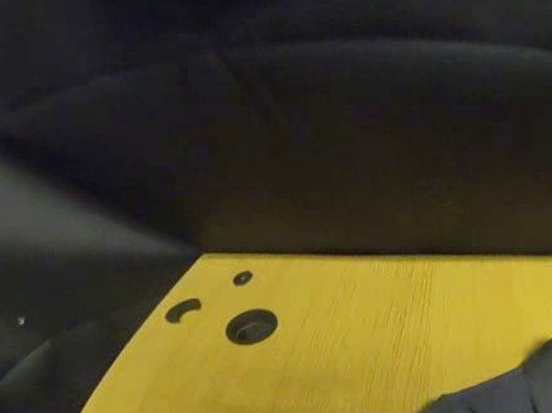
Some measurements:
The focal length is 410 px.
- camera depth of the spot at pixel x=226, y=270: 20 inches.
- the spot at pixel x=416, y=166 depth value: 14 inches.
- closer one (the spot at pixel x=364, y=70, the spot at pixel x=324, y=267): The spot at pixel x=364, y=70.
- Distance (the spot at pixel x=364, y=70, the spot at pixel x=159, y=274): 16 inches.
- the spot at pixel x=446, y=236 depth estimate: 16 inches.
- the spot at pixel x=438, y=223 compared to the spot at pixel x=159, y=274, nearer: The spot at pixel x=438, y=223.
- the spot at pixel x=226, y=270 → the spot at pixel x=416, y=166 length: 11 inches.
